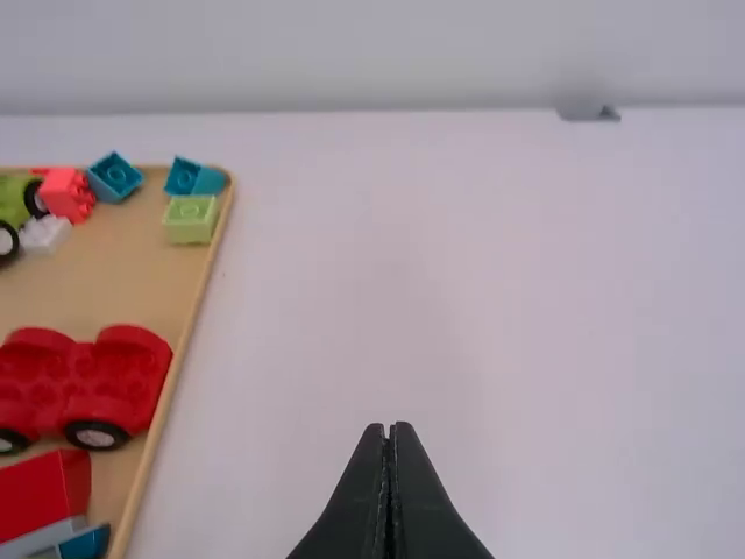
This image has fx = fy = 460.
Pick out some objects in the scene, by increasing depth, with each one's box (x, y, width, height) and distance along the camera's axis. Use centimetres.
- red toy car: [0, 450, 111, 109], 19.1 cm
- red toy block: [0, 450, 91, 94], 19.1 cm
- red toy car: [0, 325, 172, 129], 22.8 cm
- wooden tray: [0, 167, 234, 392], 32.2 cm
- green toy car: [0, 174, 49, 94], 32.7 cm
- light green toy block: [163, 196, 56, 49], 32.9 cm
- white toy block: [19, 214, 53, 40], 33.0 cm
- red toy block: [38, 168, 59, 56], 33.6 cm
- blue toy block: [86, 151, 57, 53], 36.5 cm
- blue toy block: [164, 156, 63, 40], 36.9 cm

